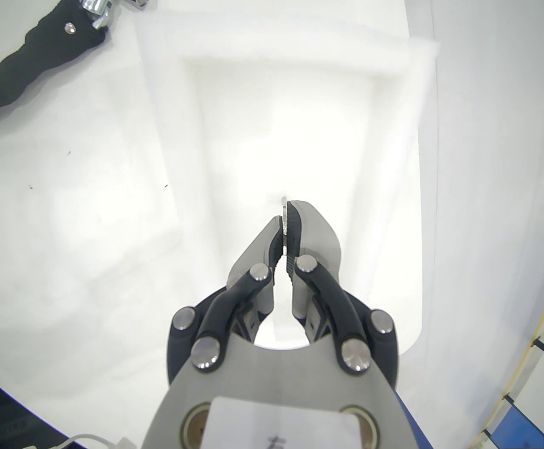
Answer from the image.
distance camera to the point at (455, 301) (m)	0.323
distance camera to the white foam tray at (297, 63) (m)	0.160
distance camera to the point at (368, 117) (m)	0.184
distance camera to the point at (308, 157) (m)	0.182
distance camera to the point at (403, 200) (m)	0.223
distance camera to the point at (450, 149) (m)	0.221
